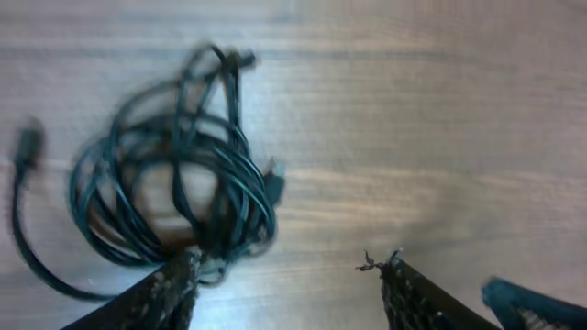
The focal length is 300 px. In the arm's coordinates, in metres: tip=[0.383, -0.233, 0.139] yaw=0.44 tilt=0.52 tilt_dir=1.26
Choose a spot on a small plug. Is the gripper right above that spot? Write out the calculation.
Small plug: at (31, 137)
Where the gripper would land: (227, 197)
Error right in the image ≈ -0.118 m
Error up in the image ≈ 0.042 m
Image right, in the arm's axes = (cos(yaw), sin(yaw)) = (cos(0.44), sin(0.44)) = (0.905, 0.426)
Image up, in the arm's axes = (-sin(yaw), cos(yaw)) = (-0.426, 0.905)
Move = error right · image right + error up · image up = -0.118 · (0.905, 0.426) + 0.042 · (-0.426, 0.905) = (-0.125, -0.012) m
Target = tip + move = (0.383, -0.233) + (-0.125, -0.012) = (0.258, -0.245) m
Distance to move = √((-0.125)² + (-0.012)²) = 0.126 m
Lined up (within 0.02 m)? 0.126 ≥ 0.02, so no
